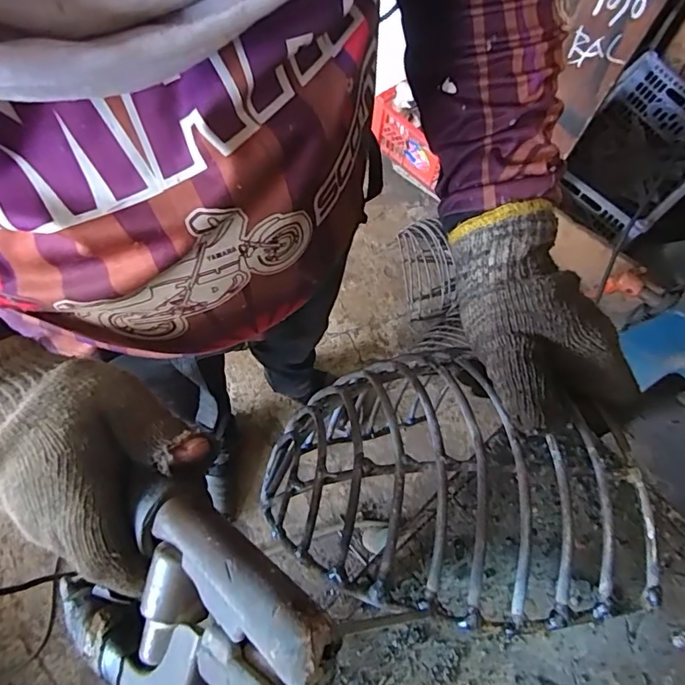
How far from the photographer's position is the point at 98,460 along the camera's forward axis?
0.228 metres

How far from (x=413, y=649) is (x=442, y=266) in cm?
106.3

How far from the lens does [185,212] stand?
8.34 inches

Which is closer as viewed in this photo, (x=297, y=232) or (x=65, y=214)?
(x=65, y=214)

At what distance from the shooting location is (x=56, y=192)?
0.670ft

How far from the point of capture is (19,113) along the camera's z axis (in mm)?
184

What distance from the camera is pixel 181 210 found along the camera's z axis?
212 millimetres

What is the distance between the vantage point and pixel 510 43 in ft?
0.914

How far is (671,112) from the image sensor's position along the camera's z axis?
130.2 centimetres

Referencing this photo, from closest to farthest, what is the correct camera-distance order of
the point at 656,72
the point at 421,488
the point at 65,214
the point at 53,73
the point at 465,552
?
1. the point at 53,73
2. the point at 65,214
3. the point at 465,552
4. the point at 421,488
5. the point at 656,72

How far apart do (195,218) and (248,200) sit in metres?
0.028

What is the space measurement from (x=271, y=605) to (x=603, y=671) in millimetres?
186

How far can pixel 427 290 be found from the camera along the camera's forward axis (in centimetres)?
124.4

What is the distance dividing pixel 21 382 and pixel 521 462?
0.247 meters

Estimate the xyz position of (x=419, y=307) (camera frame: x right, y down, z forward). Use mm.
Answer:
(190, -88, 1253)

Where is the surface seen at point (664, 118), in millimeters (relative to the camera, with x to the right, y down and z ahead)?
(849, -592, 1332)

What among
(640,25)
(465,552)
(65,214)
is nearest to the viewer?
(65,214)

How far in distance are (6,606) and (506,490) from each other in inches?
45.53

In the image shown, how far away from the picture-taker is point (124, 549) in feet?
0.716

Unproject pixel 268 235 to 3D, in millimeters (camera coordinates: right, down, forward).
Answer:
(-37, -53, 249)

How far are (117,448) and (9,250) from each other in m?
0.102

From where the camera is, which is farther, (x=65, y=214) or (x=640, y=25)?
(x=640, y=25)

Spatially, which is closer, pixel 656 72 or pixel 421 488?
pixel 421 488
